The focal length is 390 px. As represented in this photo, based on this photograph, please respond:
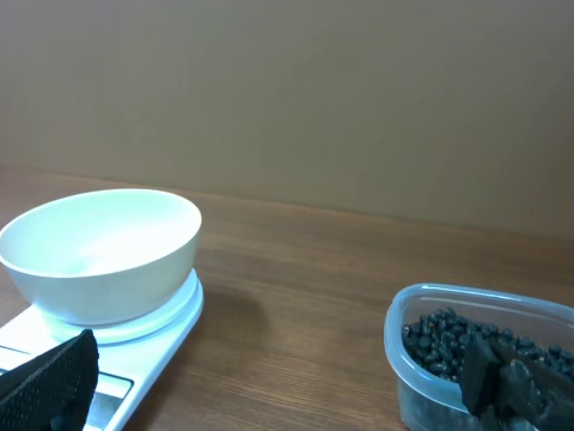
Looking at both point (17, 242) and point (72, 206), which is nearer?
point (17, 242)

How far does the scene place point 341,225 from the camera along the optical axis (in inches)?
23.19

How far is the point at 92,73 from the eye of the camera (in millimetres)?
653

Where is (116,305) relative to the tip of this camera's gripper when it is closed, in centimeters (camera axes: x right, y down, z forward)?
(-13.1, 3.5, 20.2)

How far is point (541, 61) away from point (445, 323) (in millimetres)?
383

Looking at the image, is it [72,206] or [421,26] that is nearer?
[72,206]

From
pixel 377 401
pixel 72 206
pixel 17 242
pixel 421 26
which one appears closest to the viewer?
pixel 377 401

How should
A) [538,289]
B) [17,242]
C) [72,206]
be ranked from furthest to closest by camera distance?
[538,289], [72,206], [17,242]

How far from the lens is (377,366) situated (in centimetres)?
33.8

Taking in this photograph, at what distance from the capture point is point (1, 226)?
21.82 inches

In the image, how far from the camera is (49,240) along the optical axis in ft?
1.215

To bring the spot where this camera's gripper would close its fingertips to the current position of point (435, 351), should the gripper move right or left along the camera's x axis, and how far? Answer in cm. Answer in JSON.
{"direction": "right", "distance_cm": 11.1}

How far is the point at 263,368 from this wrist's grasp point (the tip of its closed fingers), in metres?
0.260

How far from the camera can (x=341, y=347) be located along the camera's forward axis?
358 millimetres

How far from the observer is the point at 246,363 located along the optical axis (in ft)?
1.110

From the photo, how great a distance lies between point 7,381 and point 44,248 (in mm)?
347

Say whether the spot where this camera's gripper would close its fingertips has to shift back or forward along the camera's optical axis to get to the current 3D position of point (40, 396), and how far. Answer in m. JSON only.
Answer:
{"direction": "back", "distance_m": 0.022}

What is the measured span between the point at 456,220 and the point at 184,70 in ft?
1.589

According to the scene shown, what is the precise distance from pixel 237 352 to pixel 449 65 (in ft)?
1.460

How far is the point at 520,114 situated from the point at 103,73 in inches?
25.33

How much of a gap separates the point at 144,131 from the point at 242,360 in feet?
1.574

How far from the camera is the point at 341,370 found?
0.335m

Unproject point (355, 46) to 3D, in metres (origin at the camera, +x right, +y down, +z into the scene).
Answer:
(0.095, -0.233, 0.532)

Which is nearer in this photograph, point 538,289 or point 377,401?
point 377,401

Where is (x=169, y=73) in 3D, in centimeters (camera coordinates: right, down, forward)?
(-18.8, -22.7, 61.8)

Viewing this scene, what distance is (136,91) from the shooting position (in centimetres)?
64.6

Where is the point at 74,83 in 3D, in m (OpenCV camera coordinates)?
(-0.369, -0.230, 0.669)
